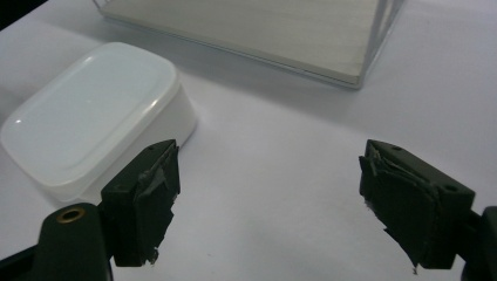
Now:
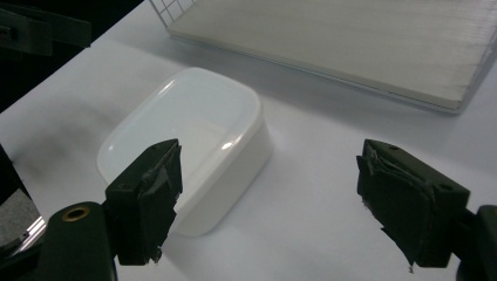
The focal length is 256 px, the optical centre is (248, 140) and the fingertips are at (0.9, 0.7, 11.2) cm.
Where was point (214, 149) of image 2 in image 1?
[127, 116]
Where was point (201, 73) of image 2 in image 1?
[121, 47]
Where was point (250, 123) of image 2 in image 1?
[165, 91]
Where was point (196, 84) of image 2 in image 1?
[115, 58]
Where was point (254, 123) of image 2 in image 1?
[169, 91]
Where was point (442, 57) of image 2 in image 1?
[346, 40]
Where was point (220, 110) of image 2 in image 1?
[138, 81]
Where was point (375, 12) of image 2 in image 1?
out of view
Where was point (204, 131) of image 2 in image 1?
[119, 101]
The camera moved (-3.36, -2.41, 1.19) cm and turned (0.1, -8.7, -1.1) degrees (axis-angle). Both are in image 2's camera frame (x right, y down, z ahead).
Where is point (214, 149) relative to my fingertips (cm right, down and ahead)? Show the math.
In image 1: (127, 116)
Lens distortion: small
Without the rotation = (127, 116) rotated by (-0.1, 8.7, 1.1) degrees = (172, 116)
Parallax in x = 172 − 214 = -42 px
Pixels from centre = 172 − 248 = -76 px
Depth = (focal length × move right − pixels from centre × move ahead) ÷ parallax = (256 × (-3.36) − (-76) × 1.19) ÷ (-42) = (-860.16 − (-90.44)) ÷ (-42) = -769.72 ÷ (-42) = 18.3 cm
Right of the camera = (x − centre x) × depth ÷ focal length = (214 − 248) × 18.3 ÷ 256 = -2.4 cm
Down from the camera = (y − centre y) × depth ÷ focal length = (149 − 140) × 18.3 ÷ 256 = 0.6 cm
Offset = (right, down, depth) − fingertips = (-2.4, 0.6, 18.3) − (0.9, 0.7, 11.2) = (-3.3, -0.1, 7.1) cm
Would closing now pinch that exact spot? no
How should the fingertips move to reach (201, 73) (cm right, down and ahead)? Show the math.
In image 1: (121, 47)
Lens distortion: small
Without the rotation = (121, 47) rotated by (-0.1, 8.7, 1.1) degrees = (168, 51)
Parallax in x = 168 − 201 = -33 px
Pixels from centre = 168 − 248 = -80 px
Depth = (focal length × move right − pixels from centre × move ahead) ÷ parallax = (256 × (-3.36) − (-80) × 1.19) ÷ (-33) = (-860.16 − (-95.2)) ÷ (-33) = -764.96 ÷ (-33) = 23.2 cm
Right of the camera = (x − centre x) × depth ÷ focal length = (201 − 248) × 23.2 ÷ 256 = -4.3 cm
Down from the camera = (y − centre y) × depth ÷ focal length = (73 − 140) × 23.2 ÷ 256 = -6.1 cm
Offset = (right, down, depth) − fingertips = (-4.3, -6.1, 23.2) − (0.9, 0.7, 11.2) = (-5.2, -6.8, 12.0) cm
Would closing now pinch that exact spot? no
